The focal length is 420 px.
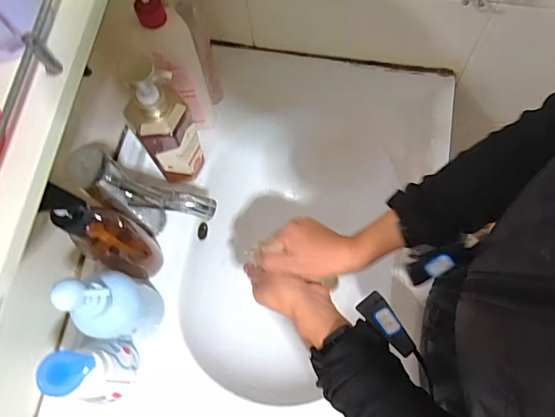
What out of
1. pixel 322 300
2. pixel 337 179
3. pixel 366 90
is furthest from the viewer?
pixel 337 179

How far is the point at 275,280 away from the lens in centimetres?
46.5

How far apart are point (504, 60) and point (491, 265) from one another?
1.490 ft

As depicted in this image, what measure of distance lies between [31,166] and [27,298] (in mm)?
272

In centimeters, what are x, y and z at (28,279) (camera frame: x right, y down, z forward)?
(-29.9, 8.6, 52.2)

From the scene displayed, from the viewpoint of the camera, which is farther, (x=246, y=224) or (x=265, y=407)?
(x=246, y=224)

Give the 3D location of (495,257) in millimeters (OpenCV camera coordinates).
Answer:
(154, 35, 288)

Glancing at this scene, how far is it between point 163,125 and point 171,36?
0.10 meters

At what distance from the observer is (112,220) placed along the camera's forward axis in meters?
0.50

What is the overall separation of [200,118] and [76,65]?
0.32 meters

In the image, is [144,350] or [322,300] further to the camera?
[144,350]

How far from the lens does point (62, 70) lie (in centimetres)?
33.1

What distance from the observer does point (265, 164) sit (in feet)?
2.43

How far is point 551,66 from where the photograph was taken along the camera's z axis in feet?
1.98

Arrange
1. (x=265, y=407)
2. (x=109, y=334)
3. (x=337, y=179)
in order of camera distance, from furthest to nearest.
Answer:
(x=337, y=179), (x=265, y=407), (x=109, y=334)

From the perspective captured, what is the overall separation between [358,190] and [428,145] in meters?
0.17

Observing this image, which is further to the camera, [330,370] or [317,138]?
[317,138]

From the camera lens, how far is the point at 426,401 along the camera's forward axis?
351mm

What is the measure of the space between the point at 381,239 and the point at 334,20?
13.73 inches

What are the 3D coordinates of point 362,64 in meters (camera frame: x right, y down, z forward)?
(0.136, -0.227, 0.685)

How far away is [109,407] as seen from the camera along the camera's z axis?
547 mm

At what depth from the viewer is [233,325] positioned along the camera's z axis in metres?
0.69

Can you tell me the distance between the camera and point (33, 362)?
20.94 inches
